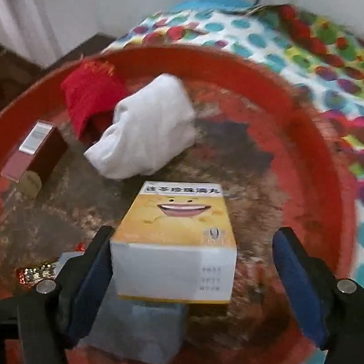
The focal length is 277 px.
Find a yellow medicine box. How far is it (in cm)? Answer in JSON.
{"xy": [174, 241], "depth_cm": 10.2}
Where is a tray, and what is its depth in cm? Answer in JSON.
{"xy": [331, 169], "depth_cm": 17.0}
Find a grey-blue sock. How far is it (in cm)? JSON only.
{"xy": [142, 331], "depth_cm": 12.1}
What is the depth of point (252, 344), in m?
0.14
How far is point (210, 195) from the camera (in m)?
0.15
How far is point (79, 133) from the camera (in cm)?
20.4
